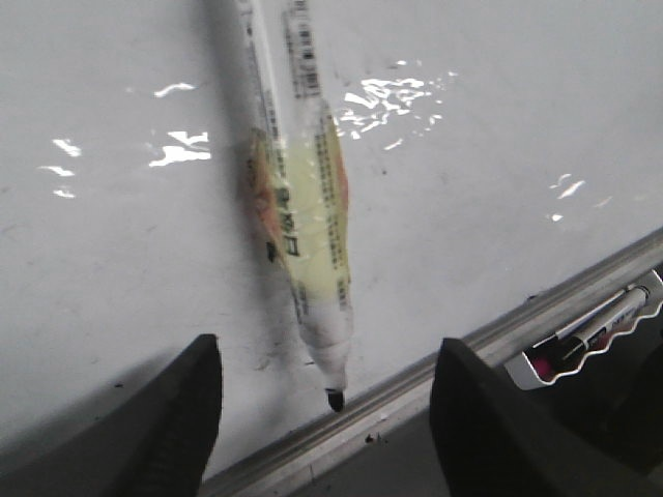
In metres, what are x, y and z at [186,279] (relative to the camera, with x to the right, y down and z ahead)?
(-0.040, 0.014, 0.142)

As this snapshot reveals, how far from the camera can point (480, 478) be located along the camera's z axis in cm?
8.7

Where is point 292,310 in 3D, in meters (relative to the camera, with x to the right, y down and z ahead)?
(-0.013, 0.026, 0.164)

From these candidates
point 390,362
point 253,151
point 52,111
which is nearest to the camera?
point 52,111

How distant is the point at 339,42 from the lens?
6.02 inches

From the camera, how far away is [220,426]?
158mm

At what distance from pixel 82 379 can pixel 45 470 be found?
75 millimetres

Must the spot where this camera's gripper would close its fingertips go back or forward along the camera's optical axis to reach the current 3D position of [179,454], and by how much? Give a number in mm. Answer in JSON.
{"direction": "back", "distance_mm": 33}

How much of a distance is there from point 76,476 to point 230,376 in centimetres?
9.5

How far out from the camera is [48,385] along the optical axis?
128 millimetres

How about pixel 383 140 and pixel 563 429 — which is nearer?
pixel 563 429

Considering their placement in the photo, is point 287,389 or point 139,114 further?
point 287,389

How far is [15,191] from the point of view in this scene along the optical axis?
11.6 cm

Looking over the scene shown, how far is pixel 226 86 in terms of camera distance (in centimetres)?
13.7

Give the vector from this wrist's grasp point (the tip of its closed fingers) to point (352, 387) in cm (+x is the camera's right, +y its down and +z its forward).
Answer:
(0.8, 2.5, 6.8)

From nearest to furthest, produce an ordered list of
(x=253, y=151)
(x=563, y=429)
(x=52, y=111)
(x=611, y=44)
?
(x=563, y=429) → (x=52, y=111) → (x=253, y=151) → (x=611, y=44)

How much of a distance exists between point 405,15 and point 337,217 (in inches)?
2.97

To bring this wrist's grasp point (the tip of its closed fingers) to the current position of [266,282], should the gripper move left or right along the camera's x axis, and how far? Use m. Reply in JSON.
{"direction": "left", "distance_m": 0.020}

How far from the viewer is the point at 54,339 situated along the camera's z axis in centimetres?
12.7

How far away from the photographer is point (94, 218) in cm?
12.6

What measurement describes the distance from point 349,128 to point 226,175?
43 mm

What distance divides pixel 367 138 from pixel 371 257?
41 mm

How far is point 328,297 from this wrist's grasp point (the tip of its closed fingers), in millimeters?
27

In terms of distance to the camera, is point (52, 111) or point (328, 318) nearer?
point (52, 111)

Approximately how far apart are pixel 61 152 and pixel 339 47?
0.268 ft

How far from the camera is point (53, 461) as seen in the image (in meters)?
0.07

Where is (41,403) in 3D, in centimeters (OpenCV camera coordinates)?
(-7.2, 4.4, 12.8)
